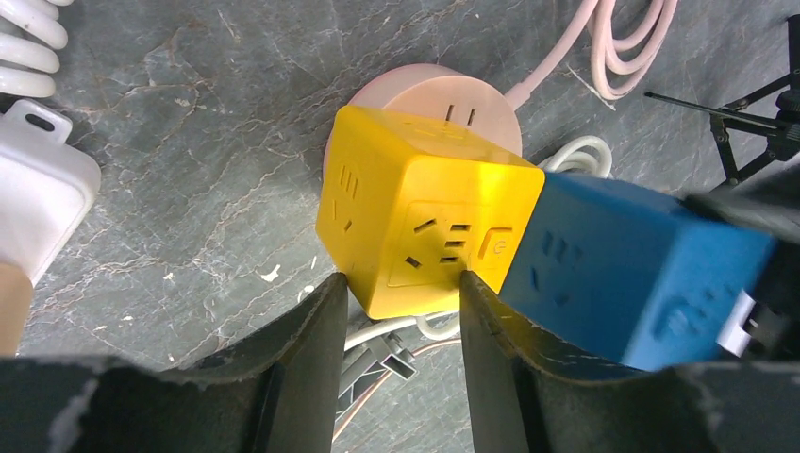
[request] Do you know how far the fingertips are from the yellow cube?
[reply] 4.1 cm
